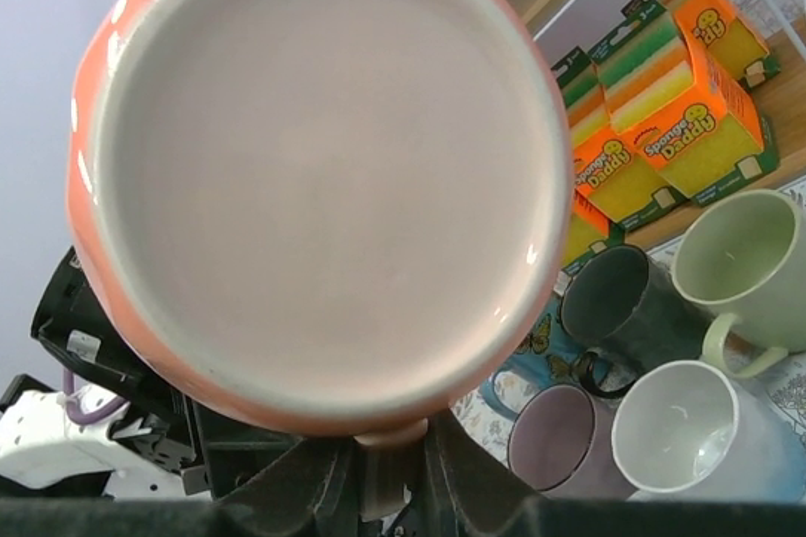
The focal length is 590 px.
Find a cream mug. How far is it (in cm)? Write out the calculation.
Position in the image: (318, 189)
Edges: (67, 203), (570, 203)
Size in the image = 570 - 67 = 503 px
Physical size ≈ 7.4 cm
Depth = focal length * physical size / size in the image = 590 * 7.4 / 503 = 8.7 cm
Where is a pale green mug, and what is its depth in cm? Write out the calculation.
Position in the image: (754, 263)
Edges: (726, 200), (796, 352)
Size in the image = sqrt((796 - 726)^2 + (352 - 200)^2) = 167 px
Physical size ≈ 11.5 cm
Depth = focal length * physical size / size in the image = 590 * 11.5 / 167 = 40.6 cm
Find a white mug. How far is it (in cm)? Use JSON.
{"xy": [695, 436], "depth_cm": 41.2}
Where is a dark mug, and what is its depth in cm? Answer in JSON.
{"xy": [615, 292], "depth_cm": 49.8}
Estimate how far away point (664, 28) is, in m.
0.454
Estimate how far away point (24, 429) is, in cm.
42.3
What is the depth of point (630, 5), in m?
0.485
